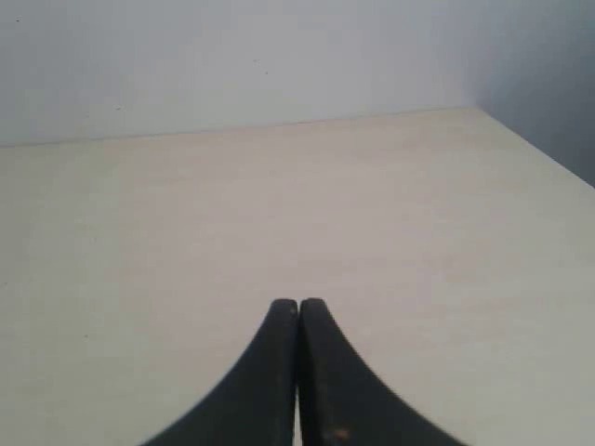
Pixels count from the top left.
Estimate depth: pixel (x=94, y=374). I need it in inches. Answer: 12.7 inches
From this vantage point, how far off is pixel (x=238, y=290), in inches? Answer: 15.2 inches
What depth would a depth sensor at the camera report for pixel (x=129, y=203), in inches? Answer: 19.8 inches
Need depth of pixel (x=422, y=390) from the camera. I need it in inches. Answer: 11.9 inches
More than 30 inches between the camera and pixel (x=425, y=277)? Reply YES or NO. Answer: NO
